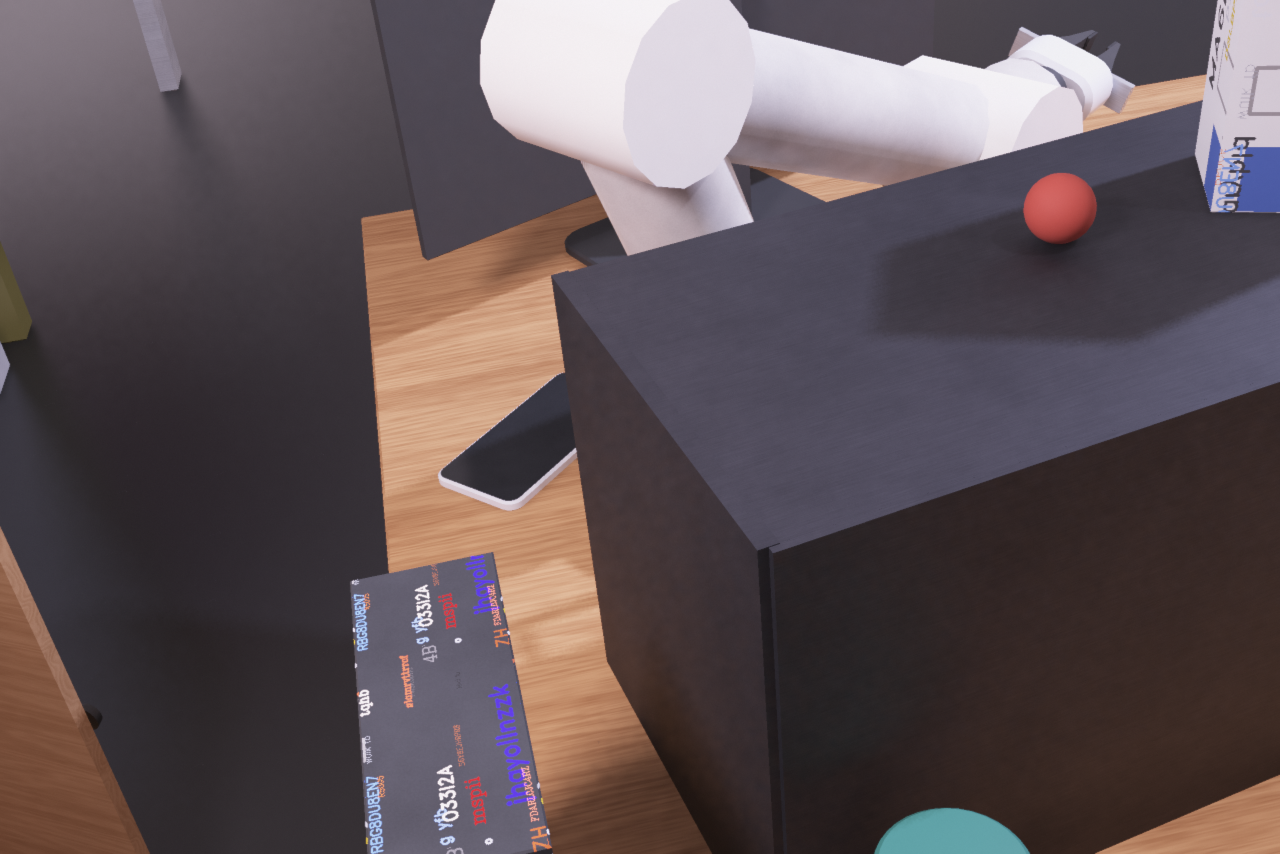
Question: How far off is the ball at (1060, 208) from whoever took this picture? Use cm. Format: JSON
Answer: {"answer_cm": 64.2}

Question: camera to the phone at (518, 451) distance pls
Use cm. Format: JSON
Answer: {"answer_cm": 100.3}

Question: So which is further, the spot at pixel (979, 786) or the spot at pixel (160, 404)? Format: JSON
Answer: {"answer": "spot at pixel (160, 404)"}

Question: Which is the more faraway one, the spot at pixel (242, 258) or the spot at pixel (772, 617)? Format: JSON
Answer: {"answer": "spot at pixel (242, 258)"}

